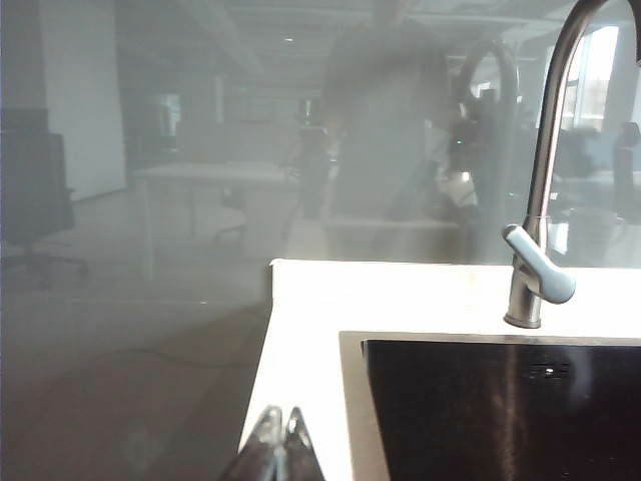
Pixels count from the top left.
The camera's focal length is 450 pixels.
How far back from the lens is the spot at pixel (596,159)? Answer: Roughly 64.3 cm
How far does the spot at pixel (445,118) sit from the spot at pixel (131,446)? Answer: Roughly 64.6 cm
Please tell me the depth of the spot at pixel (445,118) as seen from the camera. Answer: Roughly 61.2 cm
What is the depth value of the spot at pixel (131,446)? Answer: Roughly 66.9 cm
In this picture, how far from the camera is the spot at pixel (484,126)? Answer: Roughly 61.6 cm
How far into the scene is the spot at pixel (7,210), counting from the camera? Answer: Roughly 58.9 cm
